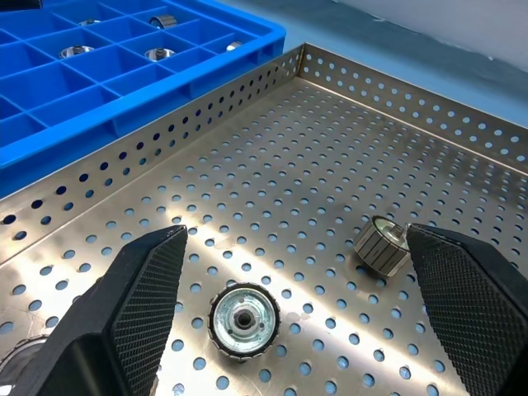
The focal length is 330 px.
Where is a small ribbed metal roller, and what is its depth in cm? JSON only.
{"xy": [380, 245], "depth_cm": 21.3}
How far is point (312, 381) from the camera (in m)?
0.18
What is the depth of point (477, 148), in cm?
34.8
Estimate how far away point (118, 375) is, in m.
0.06
